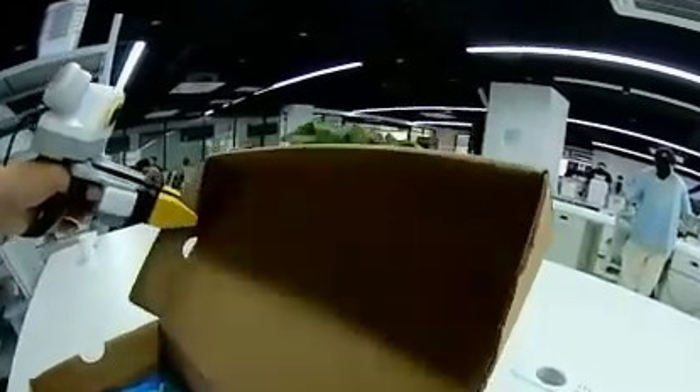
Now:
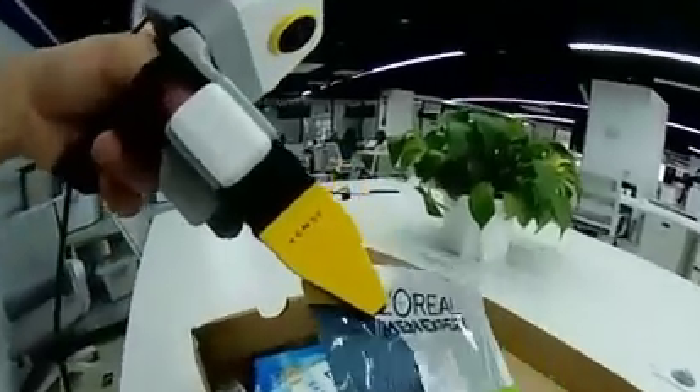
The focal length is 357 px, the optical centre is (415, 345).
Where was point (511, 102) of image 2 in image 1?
[411, 110]
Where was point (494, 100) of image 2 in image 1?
[394, 109]
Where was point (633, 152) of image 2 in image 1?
[532, 151]
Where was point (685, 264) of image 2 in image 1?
[587, 253]
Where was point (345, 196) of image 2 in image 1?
hidden
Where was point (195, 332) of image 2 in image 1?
[32, 382]
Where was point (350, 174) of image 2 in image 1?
hidden
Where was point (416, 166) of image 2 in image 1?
hidden
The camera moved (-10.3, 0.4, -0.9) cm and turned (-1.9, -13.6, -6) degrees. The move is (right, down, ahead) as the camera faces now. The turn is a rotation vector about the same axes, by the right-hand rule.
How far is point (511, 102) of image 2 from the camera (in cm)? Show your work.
In image 1: (411, 110)
Lens distortion: too large to triangulate
Depth ~ 524.4 cm
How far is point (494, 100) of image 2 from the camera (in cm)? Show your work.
In image 1: (394, 109)
Lens distortion: too large to triangulate
Depth ~ 534.7 cm
